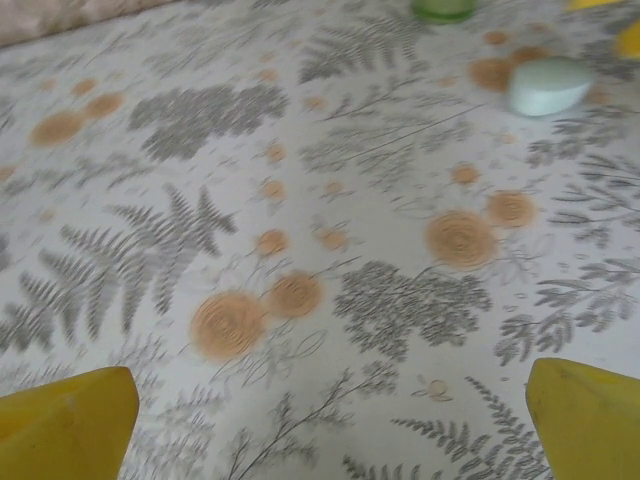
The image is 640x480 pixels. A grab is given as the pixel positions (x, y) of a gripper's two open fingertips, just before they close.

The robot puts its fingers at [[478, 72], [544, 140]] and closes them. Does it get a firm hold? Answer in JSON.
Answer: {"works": false, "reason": "slips"}

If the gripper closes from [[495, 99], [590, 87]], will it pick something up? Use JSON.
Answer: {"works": true}

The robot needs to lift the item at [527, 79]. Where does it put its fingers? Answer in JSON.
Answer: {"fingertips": [[489, 85], [600, 103]]}

